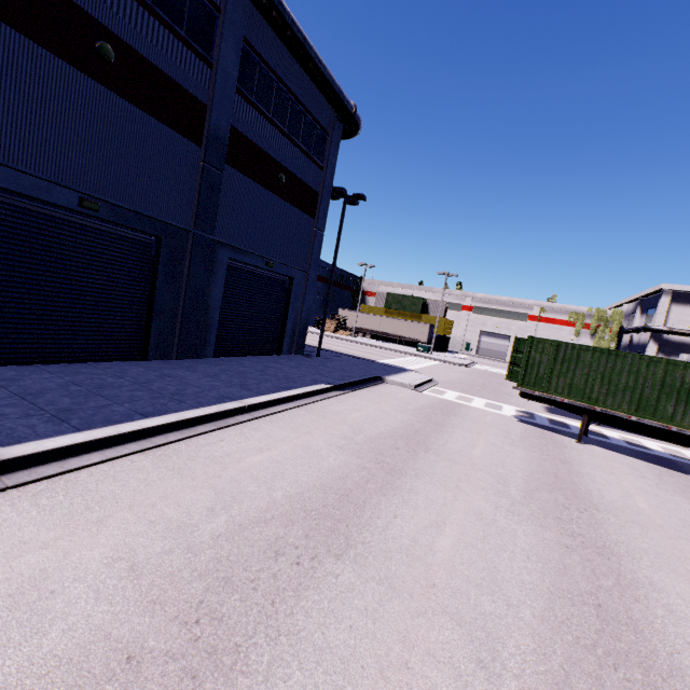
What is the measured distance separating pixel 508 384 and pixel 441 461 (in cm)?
2201

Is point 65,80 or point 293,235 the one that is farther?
point 293,235

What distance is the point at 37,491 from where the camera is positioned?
475 cm

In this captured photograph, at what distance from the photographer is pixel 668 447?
1495 cm

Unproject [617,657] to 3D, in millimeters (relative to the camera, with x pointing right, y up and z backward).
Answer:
(2984, -3421, -3781)

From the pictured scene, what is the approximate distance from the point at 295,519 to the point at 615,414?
12.3 m

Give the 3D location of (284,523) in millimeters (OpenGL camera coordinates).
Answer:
(-888, -2600, -5027)

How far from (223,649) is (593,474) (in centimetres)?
1040

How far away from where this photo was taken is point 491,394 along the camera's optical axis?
826 inches

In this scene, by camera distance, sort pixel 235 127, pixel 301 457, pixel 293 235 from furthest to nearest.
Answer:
pixel 293 235
pixel 235 127
pixel 301 457

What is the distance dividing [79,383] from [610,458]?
634 inches

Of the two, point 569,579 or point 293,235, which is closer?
point 569,579

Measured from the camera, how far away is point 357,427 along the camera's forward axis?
32.8 ft

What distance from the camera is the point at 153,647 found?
9.86ft

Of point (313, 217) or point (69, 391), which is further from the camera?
point (313, 217)

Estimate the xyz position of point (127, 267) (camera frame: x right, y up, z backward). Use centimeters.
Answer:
(-725, 257, -1152)

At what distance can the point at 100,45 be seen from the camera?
9266 mm

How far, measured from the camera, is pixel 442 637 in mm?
3625

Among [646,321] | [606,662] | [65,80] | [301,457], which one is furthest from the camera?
[646,321]

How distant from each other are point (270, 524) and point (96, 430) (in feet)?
12.4

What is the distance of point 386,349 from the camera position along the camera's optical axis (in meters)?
39.4

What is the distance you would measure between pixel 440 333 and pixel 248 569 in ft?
174

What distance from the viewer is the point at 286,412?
1018 centimetres
